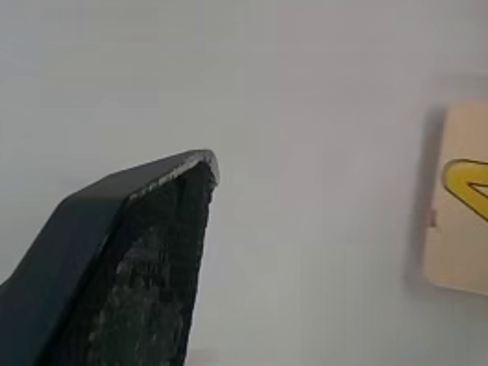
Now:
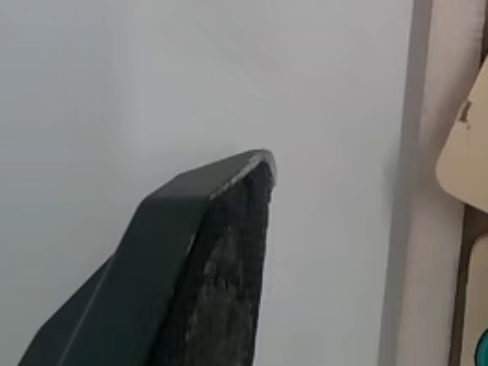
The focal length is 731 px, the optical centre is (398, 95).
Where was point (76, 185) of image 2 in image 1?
out of view
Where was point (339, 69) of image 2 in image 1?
out of view
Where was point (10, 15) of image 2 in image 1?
out of view
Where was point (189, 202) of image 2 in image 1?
on the gripper
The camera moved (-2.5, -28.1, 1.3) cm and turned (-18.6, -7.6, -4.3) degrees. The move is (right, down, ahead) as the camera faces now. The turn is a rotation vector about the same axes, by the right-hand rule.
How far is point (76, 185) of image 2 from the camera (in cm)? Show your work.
Match in image 1: out of view, so can't triangulate
Depth ≈ 11.8 cm
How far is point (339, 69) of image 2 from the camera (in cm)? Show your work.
Match in image 1: out of view, so can't triangulate
Depth ≈ 11.4 cm
